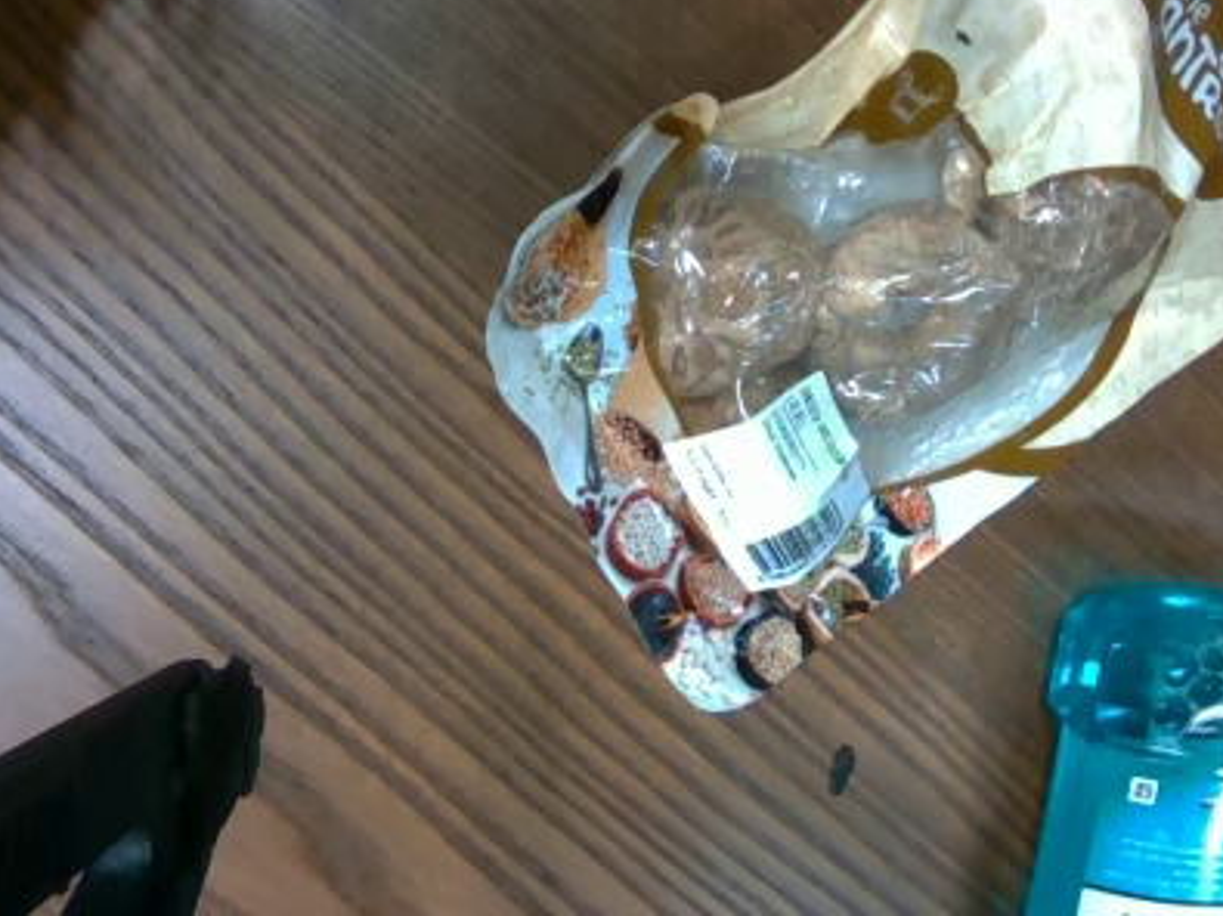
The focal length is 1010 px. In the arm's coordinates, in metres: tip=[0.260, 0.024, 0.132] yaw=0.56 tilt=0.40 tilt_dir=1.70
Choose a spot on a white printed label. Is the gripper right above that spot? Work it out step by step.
White printed label: at (769, 471)
Spot straight below the gripper: (635, 463)
Gap right in the image: about 0.029 m
Gap up in the image: about -0.001 m
Image right, in the arm's axes = (cos(yaw), sin(yaw)) = (cos(0.56), sin(0.56)) = (0.847, 0.531)
Image up, in the arm's axes = (-sin(yaw), cos(yaw)) = (-0.531, 0.847)
Move = gap right * image right + gap up * image up = 0.029 * (0.847, 0.531) + (-0.001) * (-0.531, 0.847) = (0.025, 0.015) m
New position = tip + move = (0.260, 0.024) + (0.025, 0.015) = (0.285, 0.039) m
Distance to move = sqrt(0.025^2 + 0.015^2) = 0.029 m
Lined up (within 0.02 m)? 0.029 >= 0.02, so no
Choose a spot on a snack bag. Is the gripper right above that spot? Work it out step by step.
Snack bag: at (883, 267)
Spot straight below the gripper: (635, 463)
Gap right in the image: about 0.050 m
Gap up in the image: about 0.043 m
Image right, in the arm's axes = (cos(yaw), sin(yaw)) = (cos(0.56), sin(0.56)) = (0.847, 0.531)
Image up, in the arm's axes = (-sin(yaw), cos(yaw)) = (-0.531, 0.847)
Move = gap right * image right + gap up * image up = 0.050 * (0.847, 0.531) + 0.043 * (-0.531, 0.847) = (0.020, 0.063) m
New position = tip + move = (0.260, 0.024) + (0.020, 0.063) = (0.280, 0.087) m
Distance to move = sqrt(0.020^2 + 0.063^2) = 0.066 m
Lined up (within 0.02 m)? 0.066 >= 0.02, so no
